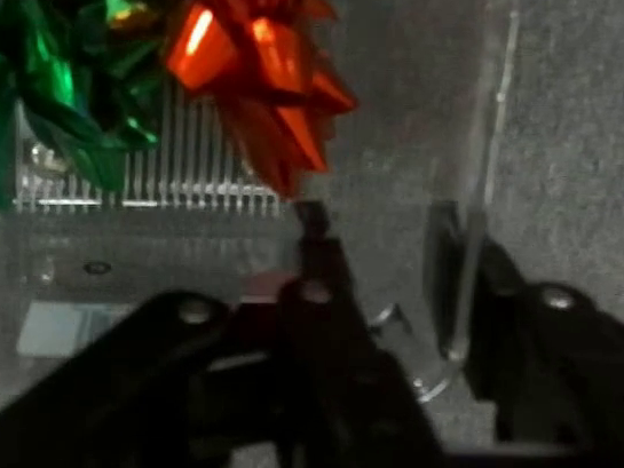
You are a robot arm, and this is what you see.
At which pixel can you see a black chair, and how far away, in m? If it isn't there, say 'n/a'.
n/a
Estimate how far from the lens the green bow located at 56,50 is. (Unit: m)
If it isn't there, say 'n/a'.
~0.139 m.
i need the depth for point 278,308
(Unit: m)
~0.126 m.
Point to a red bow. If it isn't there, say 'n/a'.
258,7
